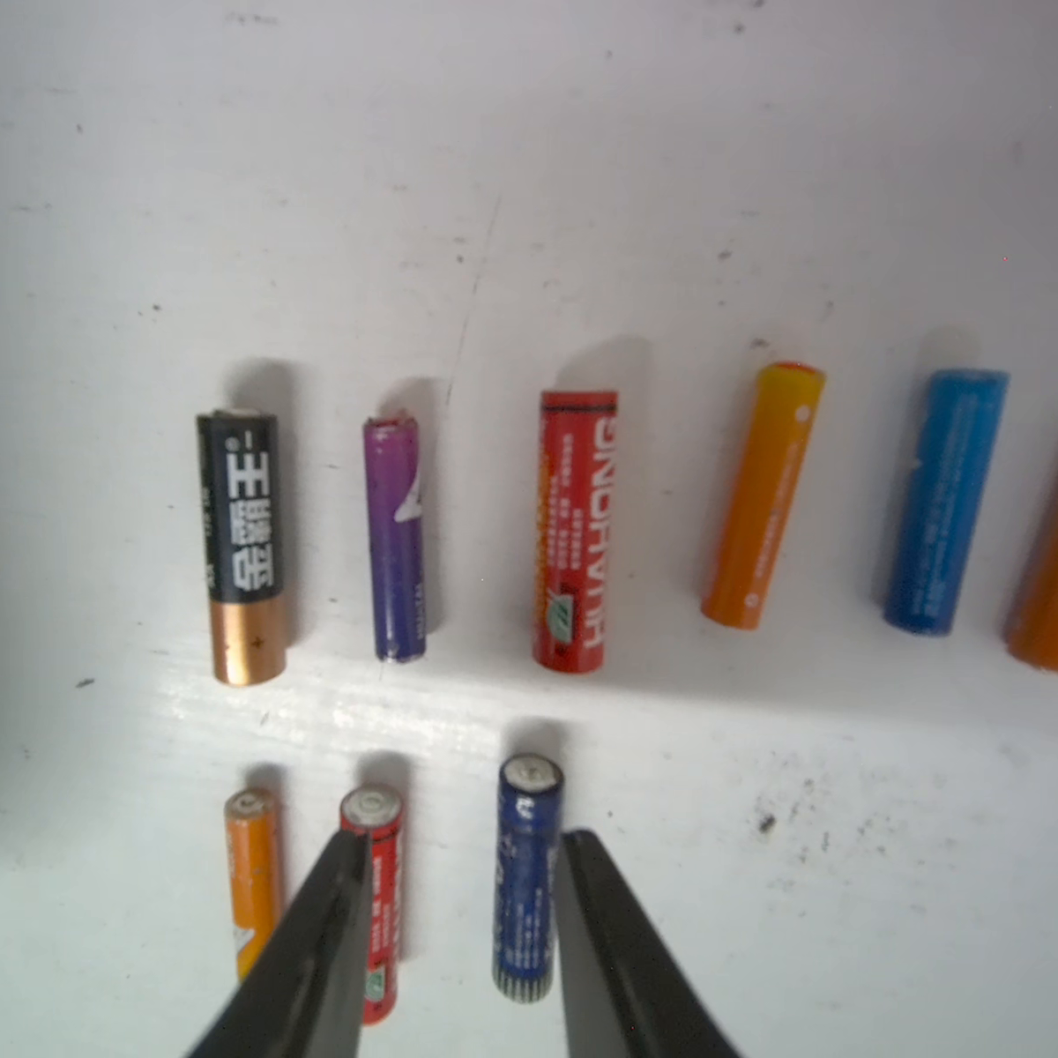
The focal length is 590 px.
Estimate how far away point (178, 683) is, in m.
0.127
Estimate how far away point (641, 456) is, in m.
0.109
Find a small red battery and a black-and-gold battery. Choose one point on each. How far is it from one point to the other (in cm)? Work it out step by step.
Small red battery: at (580, 416), depth ~ 9.6 cm
Black-and-gold battery: at (239, 435), depth ~ 10.1 cm
Difference in the image plane ~ 5.7 cm
Depth difference = 10.1 - 9.6 = 0.5 cm
Total distance = sqrt(difference in the image plane**2 + depth difference**2) = sqrt(5.7**2 + 0.5**2) = 5.7 cm
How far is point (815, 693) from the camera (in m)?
0.116
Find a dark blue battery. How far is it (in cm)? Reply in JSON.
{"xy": [968, 394], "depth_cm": 9.4}
